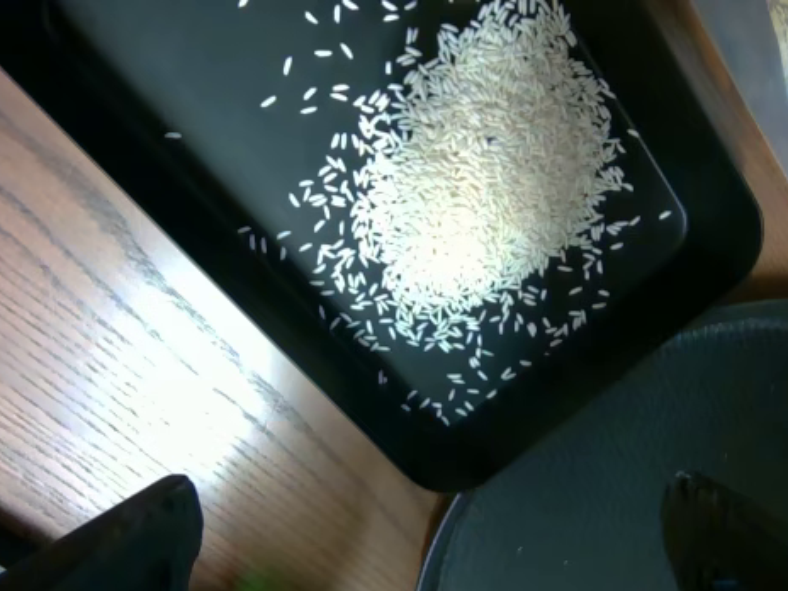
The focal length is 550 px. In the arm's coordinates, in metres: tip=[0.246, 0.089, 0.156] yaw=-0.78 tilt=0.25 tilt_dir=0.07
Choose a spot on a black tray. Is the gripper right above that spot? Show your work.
Black tray: at (136, 68)
Going straight down, the gripper lands at: (374, 284)
Error right in the picture: about -0.092 m
Error up in the picture: about 0.090 m
Picture right, in the arm's axes = (cos(yaw), sin(yaw)) = (cos(-0.78), sin(-0.78)) = (0.711, -0.703)
Picture up, in the arm's axes = (-sin(yaw), cos(yaw)) = (0.703, 0.711)
Move = error right * picture right + error up * picture up = -0.092 * (0.711, -0.703) + 0.090 * (0.703, 0.711) = (-0.002, 0.129) m
Goal = tip + move = (0.246, 0.089) + (-0.002, 0.129) = (0.244, 0.218) m
Distance to move = sqrt((-0.002)^2 + 0.129^2) = 0.129 m
Lined up (within 0.02 m)? 0.129 >= 0.02, so no
